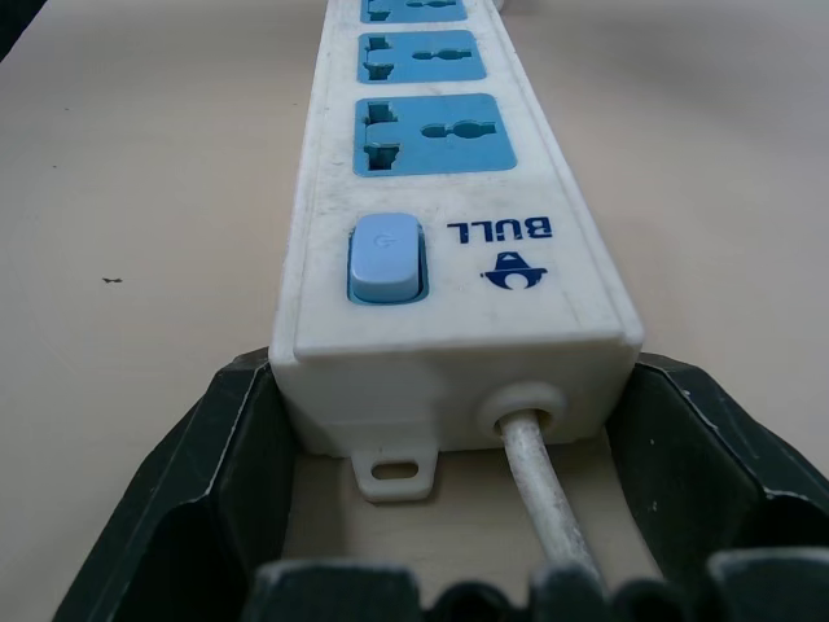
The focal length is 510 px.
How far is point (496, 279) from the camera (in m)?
0.079
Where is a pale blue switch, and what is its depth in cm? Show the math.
Pixel: (384, 266)
Opposite edges: (350, 257), (419, 257)
Span in the image = 419 − 350 = 69 px
True span ≈ 1.0 cm
Distance = focal length × true span / span in the image = 510 × 1.0 / 69 = 7.4 cm
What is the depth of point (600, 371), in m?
0.075
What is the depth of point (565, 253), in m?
0.082
